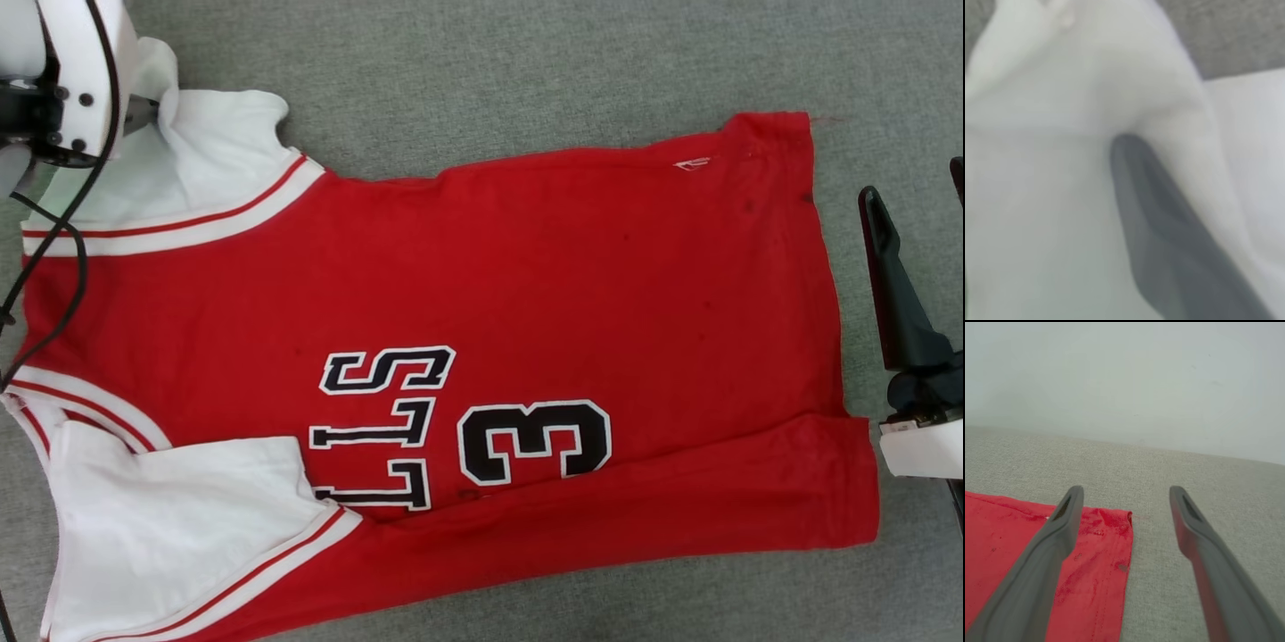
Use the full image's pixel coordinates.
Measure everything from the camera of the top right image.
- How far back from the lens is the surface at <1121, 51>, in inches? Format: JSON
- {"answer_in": 3.5}
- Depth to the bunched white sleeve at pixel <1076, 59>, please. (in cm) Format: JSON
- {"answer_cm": 8.8}
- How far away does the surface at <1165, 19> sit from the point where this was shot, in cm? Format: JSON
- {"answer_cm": 9.1}
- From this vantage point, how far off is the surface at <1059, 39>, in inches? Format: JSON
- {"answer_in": 3.4}
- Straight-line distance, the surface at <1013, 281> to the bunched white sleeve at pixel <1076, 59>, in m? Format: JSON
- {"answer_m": 0.044}
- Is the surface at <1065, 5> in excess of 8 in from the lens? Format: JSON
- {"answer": false}
